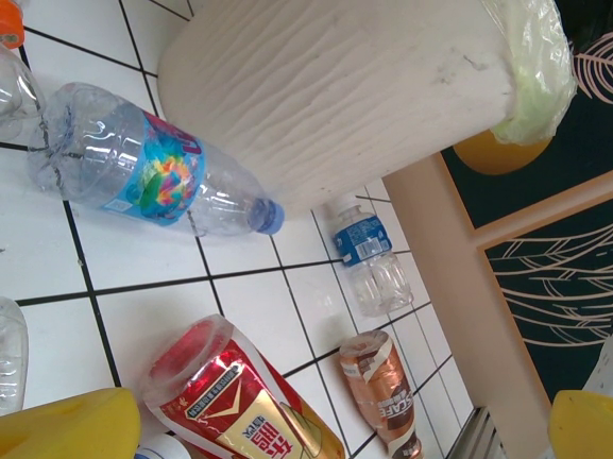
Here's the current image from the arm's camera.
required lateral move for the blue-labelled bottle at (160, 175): left
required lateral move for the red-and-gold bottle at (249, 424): left
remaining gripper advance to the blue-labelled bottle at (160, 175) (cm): 18.8
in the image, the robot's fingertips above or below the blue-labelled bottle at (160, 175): below
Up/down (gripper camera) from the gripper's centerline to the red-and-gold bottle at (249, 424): down
